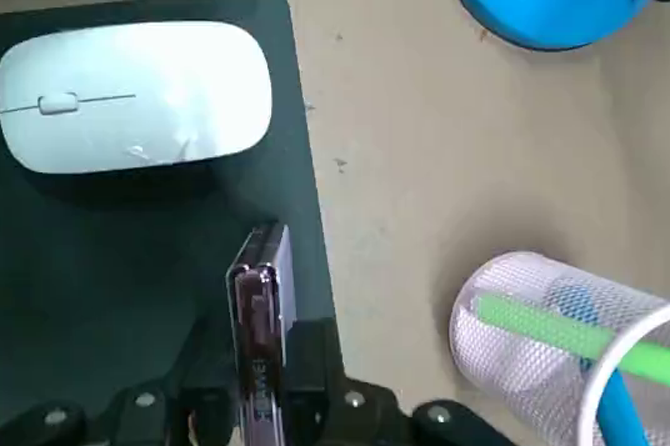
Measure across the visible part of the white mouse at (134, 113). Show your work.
Actual span ≈ 5.6 cm
Edge pixels: (126, 25), (140, 166)
Apparent span = √((140 - 126)² + (166 - 25)²) = 142 px
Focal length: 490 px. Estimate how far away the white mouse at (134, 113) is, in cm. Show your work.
Depth = focal length · actual span / apparent span = 490 · 5.6 / 142 = 19.3 cm
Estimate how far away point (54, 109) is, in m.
0.190
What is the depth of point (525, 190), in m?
0.265
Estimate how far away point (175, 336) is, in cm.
23.1
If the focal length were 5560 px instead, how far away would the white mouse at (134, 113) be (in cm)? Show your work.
Depth = focal length · actual span / apparent span = 5560 · 5.6 / 142 = 219.3 cm
